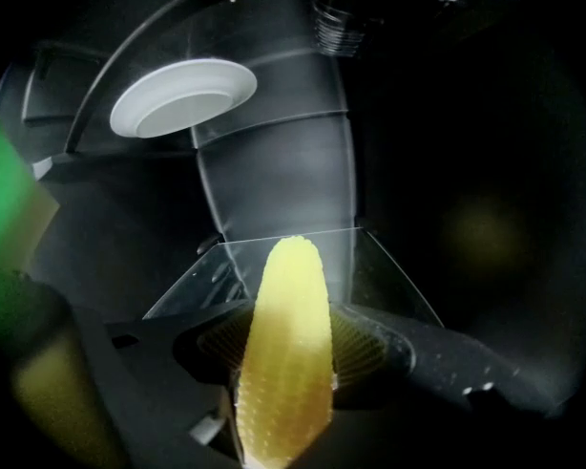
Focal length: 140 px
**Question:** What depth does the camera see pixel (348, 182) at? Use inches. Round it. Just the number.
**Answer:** 9

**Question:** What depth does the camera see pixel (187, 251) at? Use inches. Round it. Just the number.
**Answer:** 9

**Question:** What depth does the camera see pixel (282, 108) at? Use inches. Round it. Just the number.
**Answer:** 8

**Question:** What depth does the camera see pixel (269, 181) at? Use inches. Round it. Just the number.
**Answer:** 10

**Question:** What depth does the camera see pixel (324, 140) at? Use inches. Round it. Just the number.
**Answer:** 8

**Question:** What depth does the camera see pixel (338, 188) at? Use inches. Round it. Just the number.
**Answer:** 10

